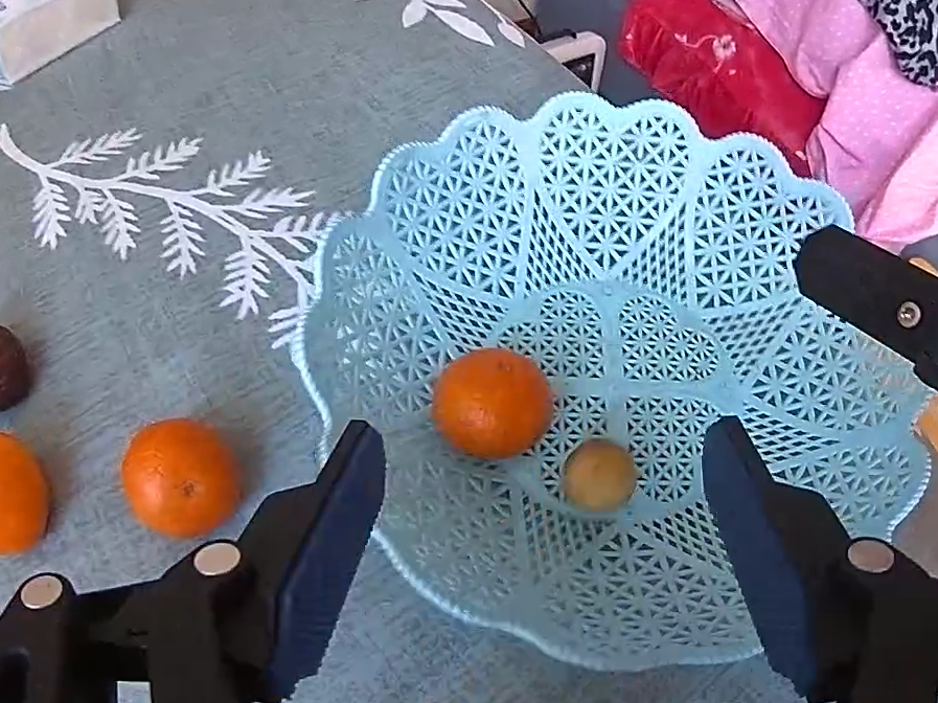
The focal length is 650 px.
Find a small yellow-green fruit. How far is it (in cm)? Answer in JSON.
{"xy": [598, 475], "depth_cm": 20.8}
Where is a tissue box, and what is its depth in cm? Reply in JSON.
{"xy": [41, 10], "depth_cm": 27.6}
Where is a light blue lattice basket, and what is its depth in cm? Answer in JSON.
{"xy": [656, 224], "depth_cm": 28.2}
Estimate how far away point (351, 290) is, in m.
0.205
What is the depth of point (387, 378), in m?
0.204
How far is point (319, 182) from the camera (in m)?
0.291
